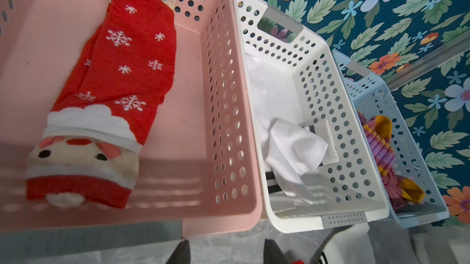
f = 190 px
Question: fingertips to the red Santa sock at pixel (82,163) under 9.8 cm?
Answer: No

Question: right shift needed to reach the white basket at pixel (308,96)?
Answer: Yes

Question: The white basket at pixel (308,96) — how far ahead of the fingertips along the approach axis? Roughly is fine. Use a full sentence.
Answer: Measured along the approach axis, the fingertips are short of the white basket at pixel (308,96) by 31 cm.

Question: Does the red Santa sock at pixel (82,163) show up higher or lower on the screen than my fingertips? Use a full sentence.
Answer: The red Santa sock at pixel (82,163) is higher in the picture.

